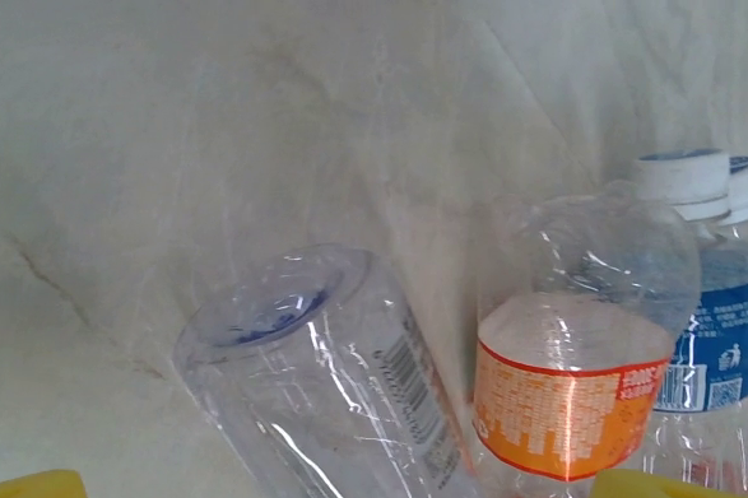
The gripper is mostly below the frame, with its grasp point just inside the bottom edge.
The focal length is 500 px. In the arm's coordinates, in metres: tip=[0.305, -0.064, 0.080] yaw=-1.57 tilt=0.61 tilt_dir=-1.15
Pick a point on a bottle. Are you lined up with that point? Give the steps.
Bottle: at (588, 302)
Going straight down, the gripper lands at: (291, 456)
Error right in the picture ~ 0.095 m
Error up in the picture ~ 0.024 m
Picture right, in the arm's axes = (cos(yaw), sin(yaw)) = (cos(-1.57), sin(-1.57)) = (0.001, -1.000)
Picture up, in the arm's axes = (-sin(yaw), cos(yaw)) = (1.000, 0.001)
Move = error right * picture right + error up * picture up = 0.095 * (0.001, -1.000) + 0.024 * (1.000, 0.001) = (0.024, -0.095) m
Target = tip + move = (0.305, -0.064) + (0.024, -0.095) = (0.329, -0.159) m
Distance to move = sqrt(0.024**2 + (-0.095)**2) = 0.098 m
Lined up (within 0.02 m)? 0.098 >= 0.02, so no
